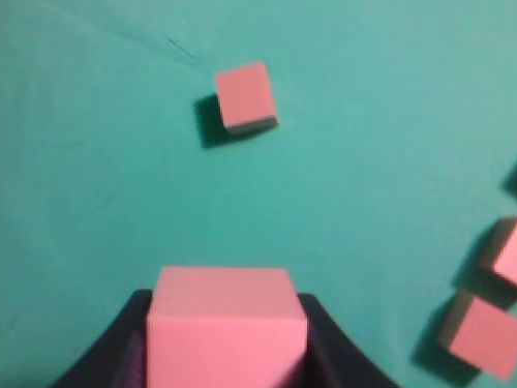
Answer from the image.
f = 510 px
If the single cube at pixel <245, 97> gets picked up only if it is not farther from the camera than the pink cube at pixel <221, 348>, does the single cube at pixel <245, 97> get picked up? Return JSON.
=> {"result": "no"}
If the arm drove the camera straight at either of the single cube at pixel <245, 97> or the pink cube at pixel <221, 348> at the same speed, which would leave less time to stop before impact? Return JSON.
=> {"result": "the pink cube"}
